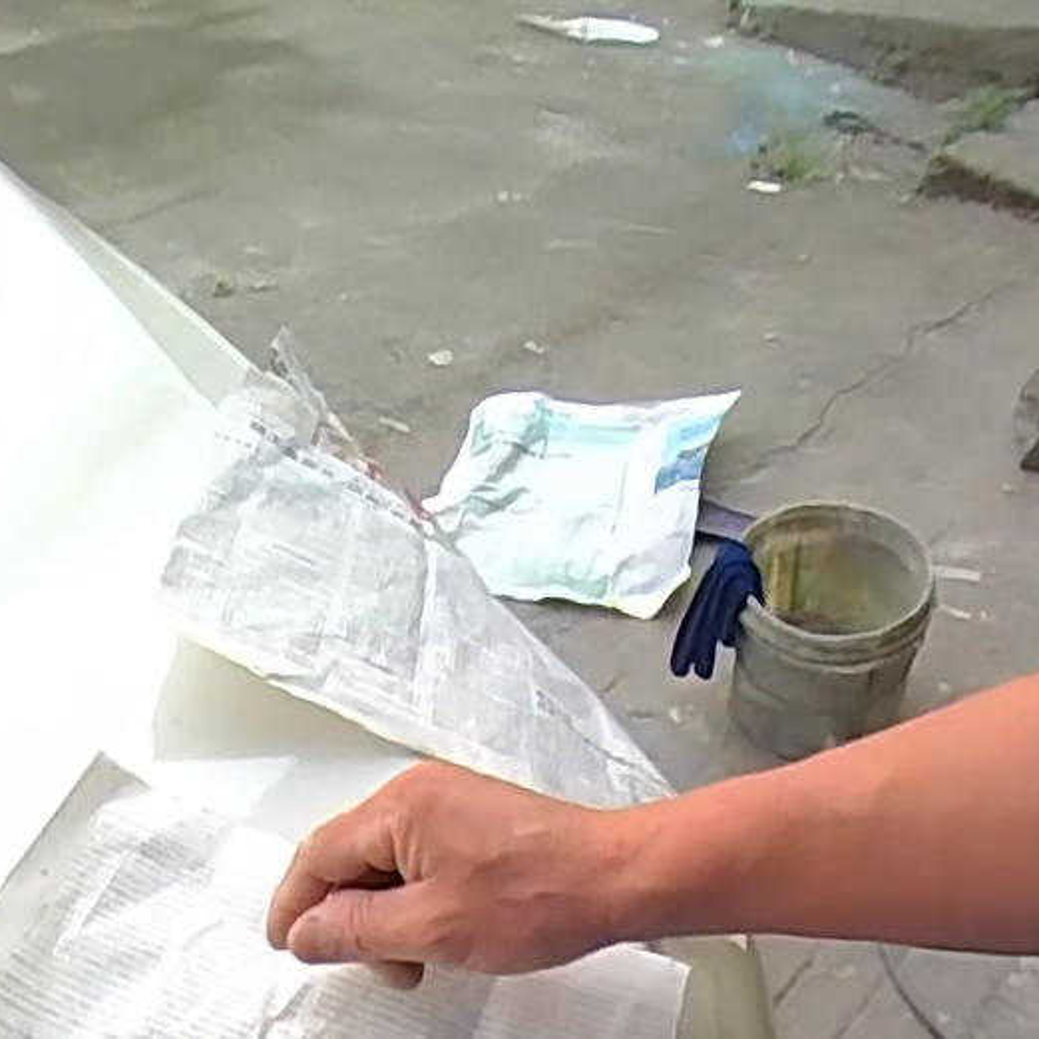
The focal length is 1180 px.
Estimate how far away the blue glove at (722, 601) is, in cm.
162.5
